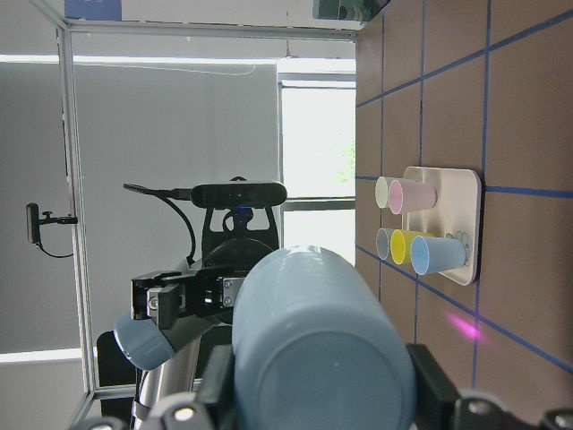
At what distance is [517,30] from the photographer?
641 millimetres

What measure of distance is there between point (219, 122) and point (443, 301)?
1.699m

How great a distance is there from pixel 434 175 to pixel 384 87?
0.384 meters

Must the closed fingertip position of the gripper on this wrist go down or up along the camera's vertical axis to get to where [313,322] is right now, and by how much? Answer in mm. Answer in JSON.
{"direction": "up", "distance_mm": 27}

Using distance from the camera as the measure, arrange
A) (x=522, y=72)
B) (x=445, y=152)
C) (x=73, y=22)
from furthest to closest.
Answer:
(x=73, y=22), (x=445, y=152), (x=522, y=72)

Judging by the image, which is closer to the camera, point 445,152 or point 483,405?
point 483,405

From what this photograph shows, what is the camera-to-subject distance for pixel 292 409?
12.4cm

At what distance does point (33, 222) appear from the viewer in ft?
3.863

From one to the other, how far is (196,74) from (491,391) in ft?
6.595

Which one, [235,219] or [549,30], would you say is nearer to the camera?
[235,219]

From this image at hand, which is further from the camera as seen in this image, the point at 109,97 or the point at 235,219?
the point at 109,97

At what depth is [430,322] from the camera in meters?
0.954

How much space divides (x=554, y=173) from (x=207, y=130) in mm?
1917

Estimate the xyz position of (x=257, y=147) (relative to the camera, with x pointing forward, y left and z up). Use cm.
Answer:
(232.3, 19.3, 36.5)

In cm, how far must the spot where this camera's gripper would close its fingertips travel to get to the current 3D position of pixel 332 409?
3.5

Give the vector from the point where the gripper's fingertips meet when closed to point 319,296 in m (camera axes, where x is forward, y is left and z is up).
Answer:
(-0.026, 0.002, 0.033)

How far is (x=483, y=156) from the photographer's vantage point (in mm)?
739

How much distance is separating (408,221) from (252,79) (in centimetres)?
152.8

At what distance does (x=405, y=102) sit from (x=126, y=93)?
5.402 ft

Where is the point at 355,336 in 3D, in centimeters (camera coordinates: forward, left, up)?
(12.3, -1.9, -3.7)

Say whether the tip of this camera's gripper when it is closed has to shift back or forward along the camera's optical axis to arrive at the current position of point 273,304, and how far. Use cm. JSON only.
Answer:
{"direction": "back", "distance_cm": 2.2}

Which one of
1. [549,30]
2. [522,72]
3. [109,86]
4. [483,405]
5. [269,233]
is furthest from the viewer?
[109,86]

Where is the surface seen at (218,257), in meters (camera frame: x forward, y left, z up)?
(0.332, 0.058, -0.036)

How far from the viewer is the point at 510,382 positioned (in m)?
0.686

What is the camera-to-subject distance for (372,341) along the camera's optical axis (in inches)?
4.87

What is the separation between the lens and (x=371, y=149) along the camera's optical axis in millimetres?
1298

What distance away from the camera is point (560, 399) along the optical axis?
1.913 feet
